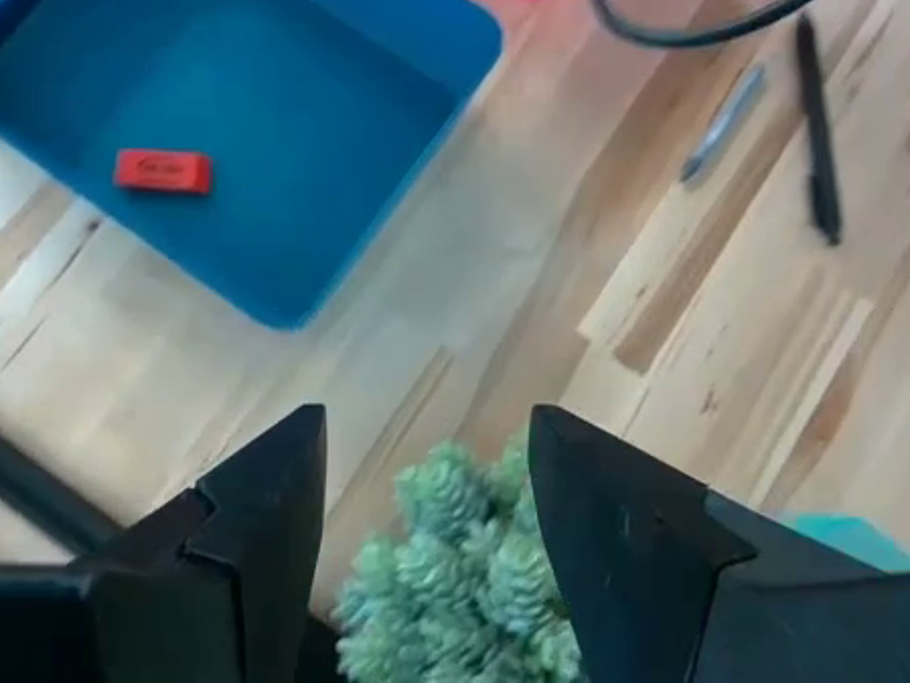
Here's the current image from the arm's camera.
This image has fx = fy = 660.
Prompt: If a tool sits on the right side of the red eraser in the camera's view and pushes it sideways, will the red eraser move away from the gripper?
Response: Yes.

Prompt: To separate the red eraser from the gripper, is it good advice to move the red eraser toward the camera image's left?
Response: Yes.

